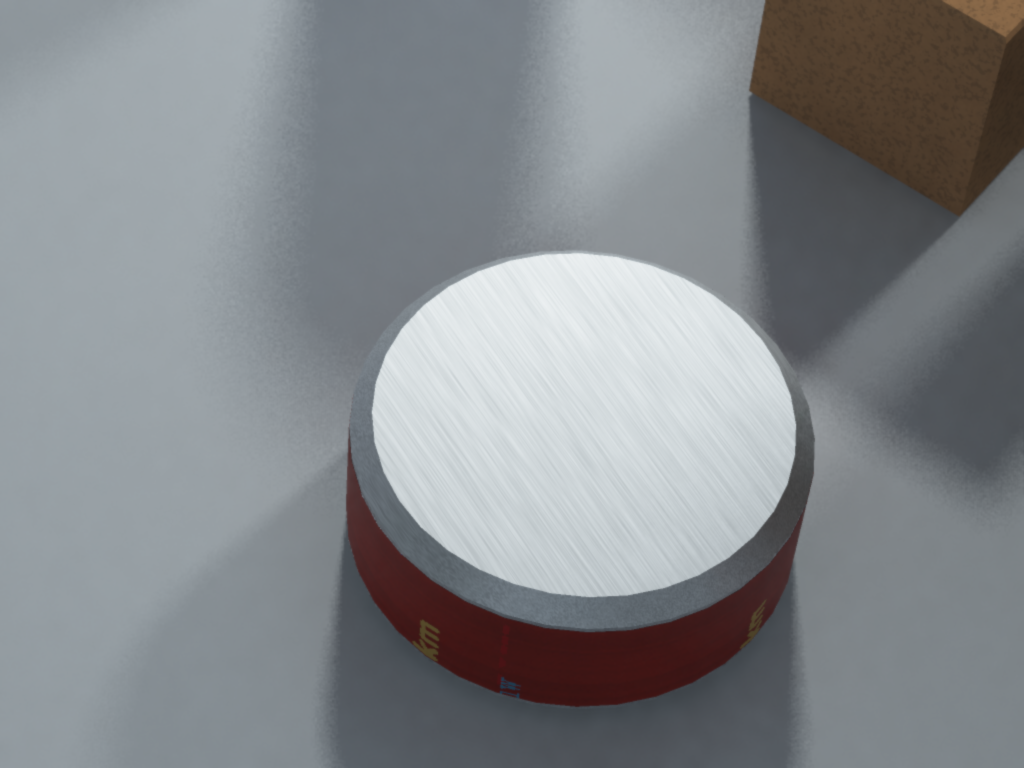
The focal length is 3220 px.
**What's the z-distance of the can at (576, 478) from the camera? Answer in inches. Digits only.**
22.6

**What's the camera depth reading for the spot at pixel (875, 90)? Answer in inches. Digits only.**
25.7

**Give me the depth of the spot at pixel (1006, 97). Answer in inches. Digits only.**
25.3

